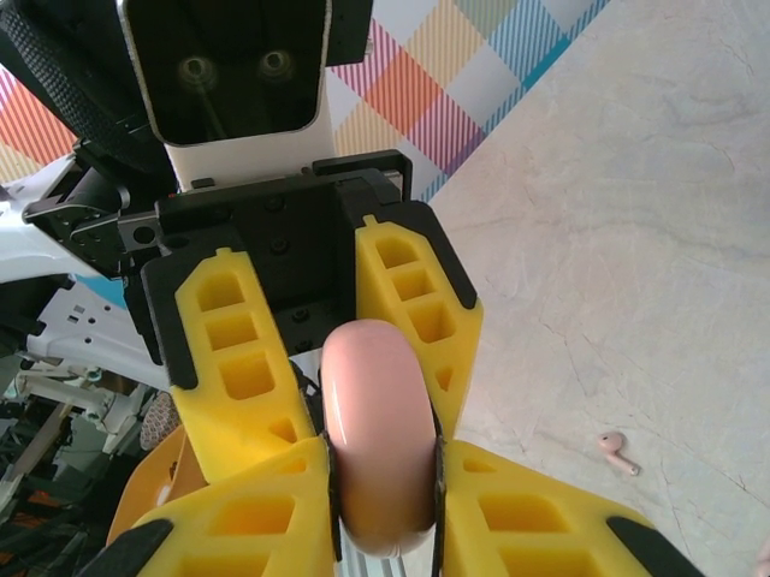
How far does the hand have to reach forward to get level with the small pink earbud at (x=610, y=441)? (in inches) Around 7.0 inches
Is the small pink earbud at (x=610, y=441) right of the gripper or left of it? Right
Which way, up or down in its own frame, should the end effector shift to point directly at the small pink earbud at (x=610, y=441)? Down
